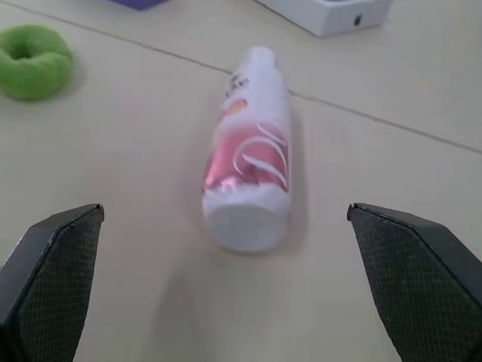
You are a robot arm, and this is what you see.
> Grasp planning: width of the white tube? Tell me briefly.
My estimate is 0.036m.
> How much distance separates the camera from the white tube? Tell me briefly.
0.142m.
